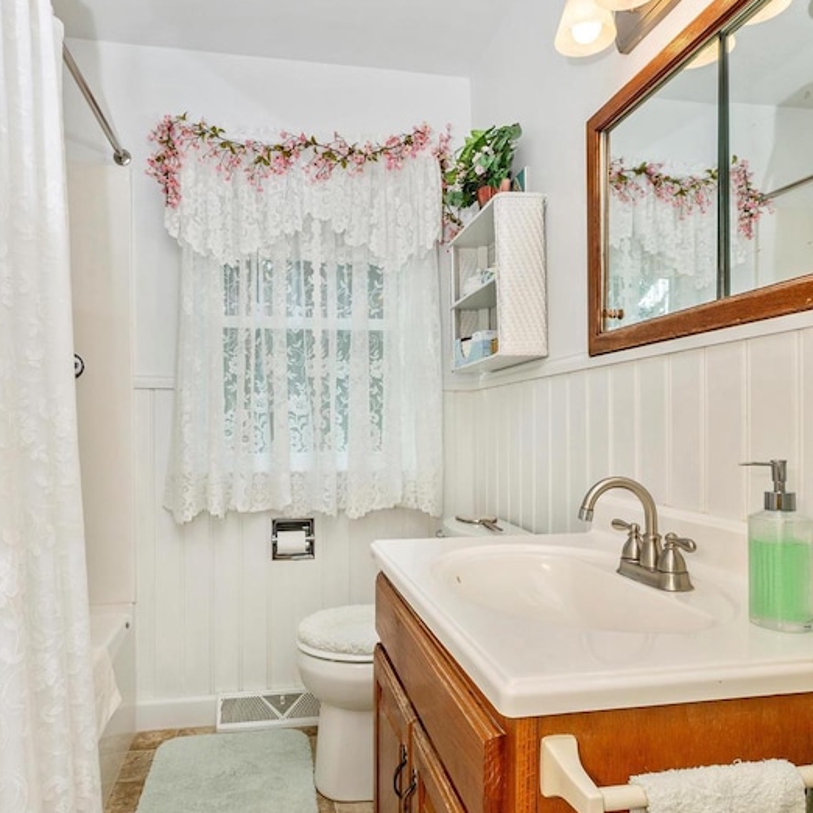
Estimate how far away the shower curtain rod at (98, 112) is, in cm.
207.7
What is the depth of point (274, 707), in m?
2.354
